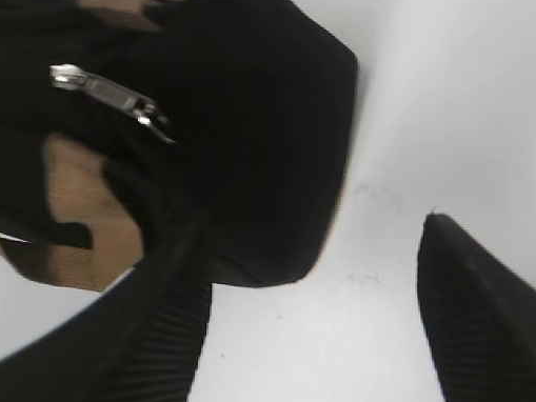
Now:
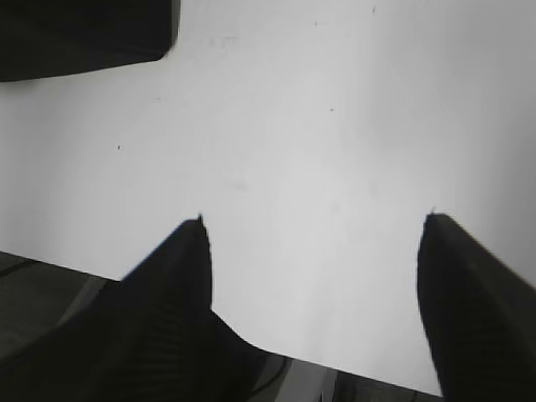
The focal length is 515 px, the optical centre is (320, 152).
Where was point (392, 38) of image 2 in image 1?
hidden
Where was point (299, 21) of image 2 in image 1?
hidden
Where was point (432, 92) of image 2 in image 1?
out of view
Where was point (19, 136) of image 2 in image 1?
hidden
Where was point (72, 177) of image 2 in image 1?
hidden
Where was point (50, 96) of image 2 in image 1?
hidden
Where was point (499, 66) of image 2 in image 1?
out of view
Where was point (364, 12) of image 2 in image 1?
hidden
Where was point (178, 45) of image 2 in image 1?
[318, 272]
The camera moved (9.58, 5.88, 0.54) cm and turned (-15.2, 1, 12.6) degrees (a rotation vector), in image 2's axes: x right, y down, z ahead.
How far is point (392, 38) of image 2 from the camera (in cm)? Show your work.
In image 1: hidden, so can't triangulate
Estimated depth ~ 32.0 cm
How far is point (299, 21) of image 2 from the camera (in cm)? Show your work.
In image 1: hidden, so can't triangulate
Estimated depth ~ 33.0 cm
